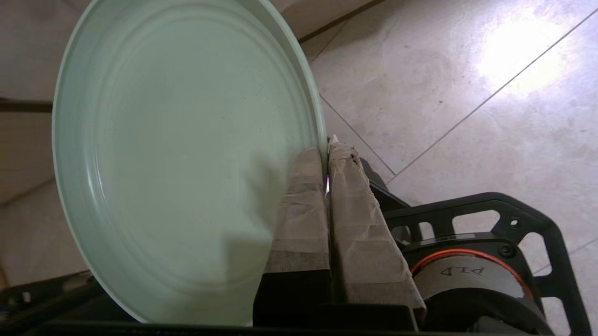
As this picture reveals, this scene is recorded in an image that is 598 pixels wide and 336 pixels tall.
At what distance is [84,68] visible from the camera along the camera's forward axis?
18.6 centimetres

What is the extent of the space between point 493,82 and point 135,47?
0.637 meters

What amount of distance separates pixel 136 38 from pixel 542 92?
680 mm

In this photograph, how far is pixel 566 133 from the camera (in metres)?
0.562

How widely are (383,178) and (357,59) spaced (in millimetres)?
279

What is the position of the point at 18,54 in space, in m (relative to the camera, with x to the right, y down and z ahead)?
(-0.372, -0.152, 0.395)

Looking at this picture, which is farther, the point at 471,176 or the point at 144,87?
the point at 471,176

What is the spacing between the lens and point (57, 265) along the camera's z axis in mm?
1244

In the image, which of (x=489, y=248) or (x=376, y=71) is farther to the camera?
(x=376, y=71)

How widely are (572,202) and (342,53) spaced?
0.552 metres

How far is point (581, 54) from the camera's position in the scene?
537mm

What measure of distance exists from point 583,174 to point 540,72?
209mm

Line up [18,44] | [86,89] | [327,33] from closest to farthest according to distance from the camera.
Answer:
[86,89] < [18,44] < [327,33]

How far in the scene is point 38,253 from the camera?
1.289 meters

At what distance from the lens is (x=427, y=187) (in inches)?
26.15

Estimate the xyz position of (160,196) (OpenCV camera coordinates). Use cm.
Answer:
(-10.0, 1.9, 21.2)

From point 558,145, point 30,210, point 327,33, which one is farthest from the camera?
point 30,210

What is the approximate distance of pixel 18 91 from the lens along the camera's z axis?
0.466 metres

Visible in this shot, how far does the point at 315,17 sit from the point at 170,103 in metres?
0.469

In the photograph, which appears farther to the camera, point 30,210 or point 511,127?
point 30,210

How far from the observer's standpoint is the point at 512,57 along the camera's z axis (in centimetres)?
57.3

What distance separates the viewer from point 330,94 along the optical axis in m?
0.714

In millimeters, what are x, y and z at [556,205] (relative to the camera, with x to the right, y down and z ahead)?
(501, 69, 585)
